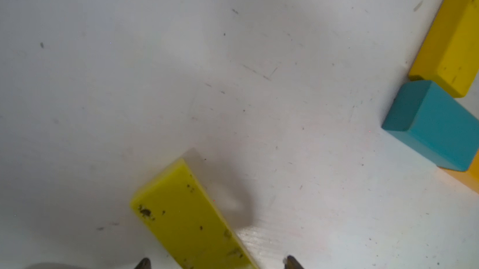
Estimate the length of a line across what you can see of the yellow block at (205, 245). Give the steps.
Real size ≈ 2.8 cm
Endpoints: (180, 265), (229, 227)
Apparent size = √((229 - 180)² + (265 - 227)²) = 62 px
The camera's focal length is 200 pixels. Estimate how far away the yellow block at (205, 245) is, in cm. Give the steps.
Depth = focal length × real size / apparent size = 200 × 2.8 / 62 = 9.0 cm
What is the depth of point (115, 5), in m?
0.080
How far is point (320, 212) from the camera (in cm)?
12.0
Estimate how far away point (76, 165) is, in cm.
8.8
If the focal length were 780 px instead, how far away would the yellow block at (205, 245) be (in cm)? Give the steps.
Depth = focal length × real size / apparent size = 780 × 2.8 / 62 = 35.2 cm
